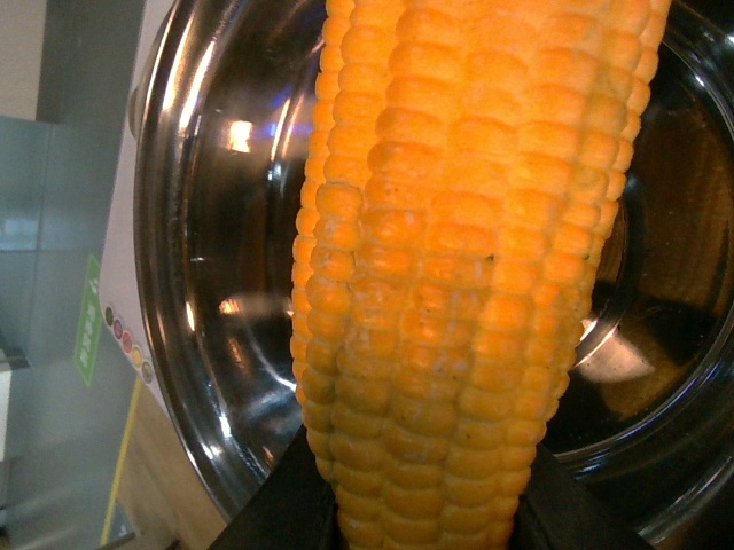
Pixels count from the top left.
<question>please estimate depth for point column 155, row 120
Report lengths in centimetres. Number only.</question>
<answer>15.6</answer>
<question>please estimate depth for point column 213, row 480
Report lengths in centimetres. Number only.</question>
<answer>16.7</answer>
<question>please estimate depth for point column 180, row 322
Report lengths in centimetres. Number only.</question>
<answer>17.7</answer>
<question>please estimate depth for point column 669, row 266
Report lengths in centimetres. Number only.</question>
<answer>15.6</answer>
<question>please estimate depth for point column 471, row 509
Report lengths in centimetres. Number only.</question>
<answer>6.2</answer>
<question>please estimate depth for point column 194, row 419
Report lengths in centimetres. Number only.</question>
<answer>17.3</answer>
